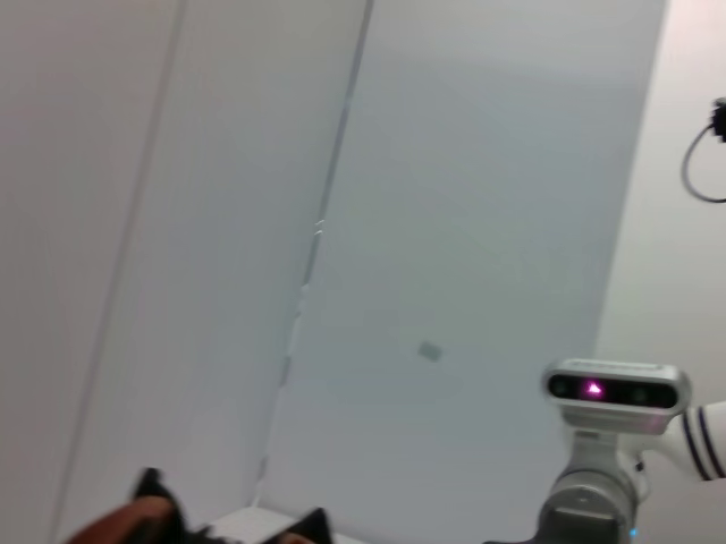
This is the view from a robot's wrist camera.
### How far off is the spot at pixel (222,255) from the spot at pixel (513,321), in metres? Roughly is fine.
0.38

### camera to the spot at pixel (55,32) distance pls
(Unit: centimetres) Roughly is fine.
49

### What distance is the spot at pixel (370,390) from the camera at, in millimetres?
944

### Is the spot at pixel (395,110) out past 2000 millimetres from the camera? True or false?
false

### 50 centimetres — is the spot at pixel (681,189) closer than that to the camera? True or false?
false

